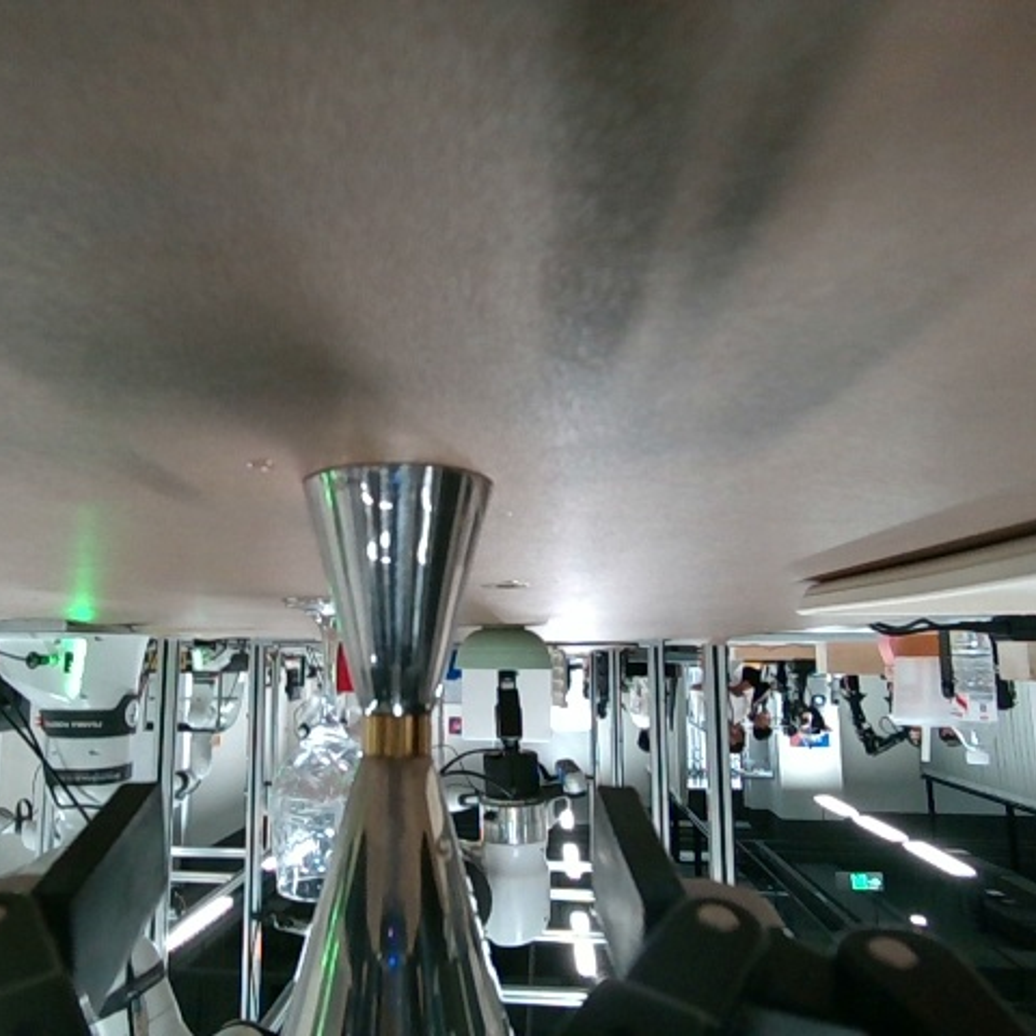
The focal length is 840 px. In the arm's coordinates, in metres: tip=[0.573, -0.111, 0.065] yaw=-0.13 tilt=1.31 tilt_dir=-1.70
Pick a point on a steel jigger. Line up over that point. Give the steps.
Steel jigger: at (396, 650)
Going straight down, the gripper lands at: (376, 740)
Offset right in the image ≈ 0.004 m
Offset up in the image ≈ 0.002 m
Image right, in the arm's axes = (cos(yaw), sin(yaw)) = (cos(-0.13), sin(-0.13)) = (0.992, -0.130)
Image up, in the arm's axes = (-sin(yaw), cos(yaw)) = (0.130, 0.992)
Move = offset right · image right + offset up · image up = 0.004 · (0.992, -0.130) + 0.002 · (0.130, 0.992) = (0.004, 0.001) m
Goal = tip + move = (0.573, -0.111) + (0.004, 0.001) = (0.577, -0.110) m
Distance to move = √(0.004² + 0.001²) = 0.004 m
Lined up before the move (within 0.02 m)? 0.004 < 0.02, so yes
